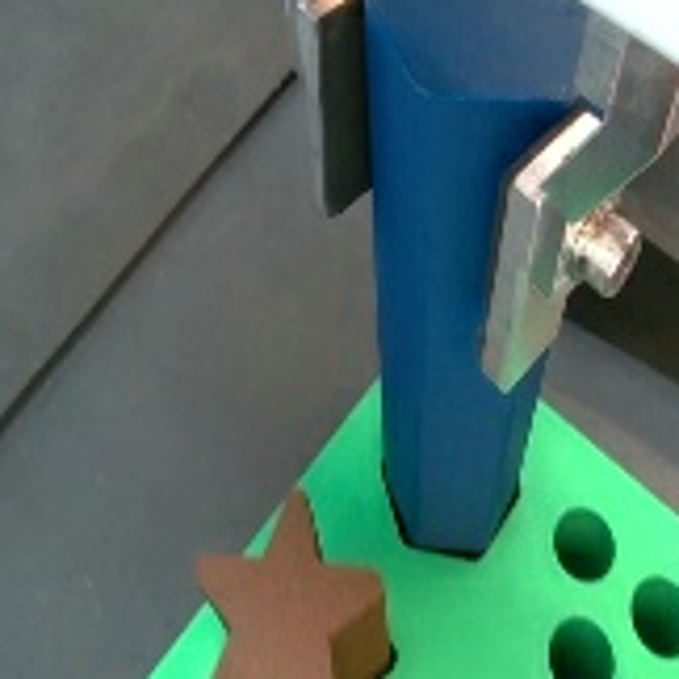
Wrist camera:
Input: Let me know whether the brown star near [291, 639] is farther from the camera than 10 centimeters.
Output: yep
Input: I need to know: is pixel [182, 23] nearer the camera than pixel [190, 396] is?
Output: nope
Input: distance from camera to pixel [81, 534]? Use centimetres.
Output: 30.4
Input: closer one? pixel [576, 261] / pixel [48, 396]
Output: pixel [576, 261]
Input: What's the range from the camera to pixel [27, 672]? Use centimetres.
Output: 27.8
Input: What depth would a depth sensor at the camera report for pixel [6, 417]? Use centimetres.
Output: 33.7
